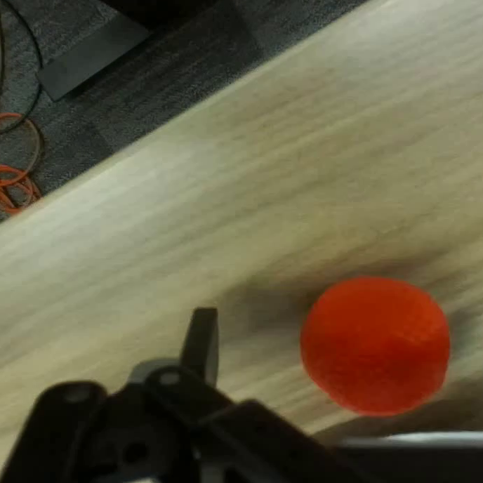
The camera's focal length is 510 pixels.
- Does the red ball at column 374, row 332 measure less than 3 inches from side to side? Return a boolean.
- true
